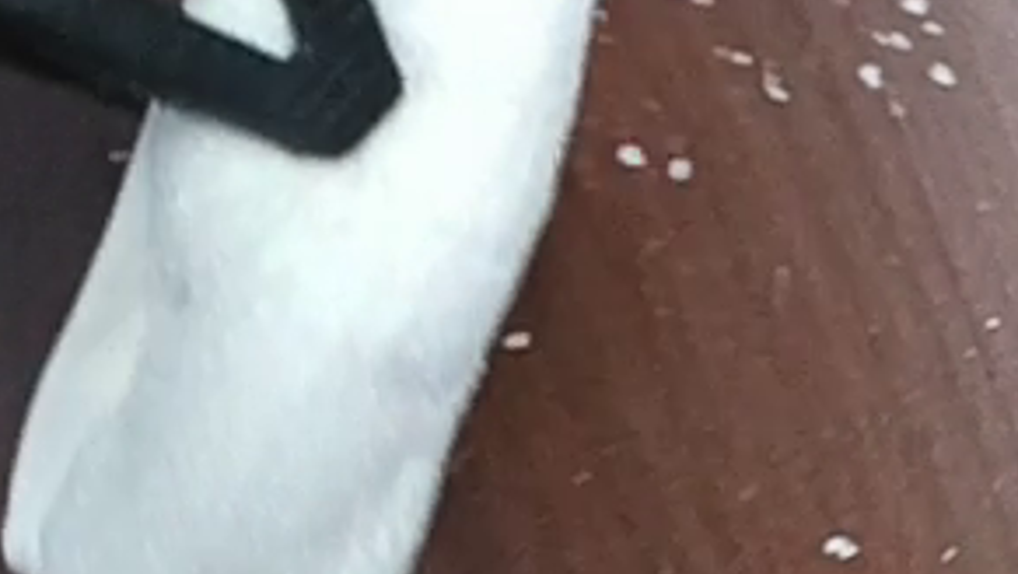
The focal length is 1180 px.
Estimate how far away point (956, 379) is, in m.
0.195
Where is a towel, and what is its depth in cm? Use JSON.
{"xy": [264, 365], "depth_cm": 14.7}
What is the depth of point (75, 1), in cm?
12.3
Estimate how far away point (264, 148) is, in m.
0.148
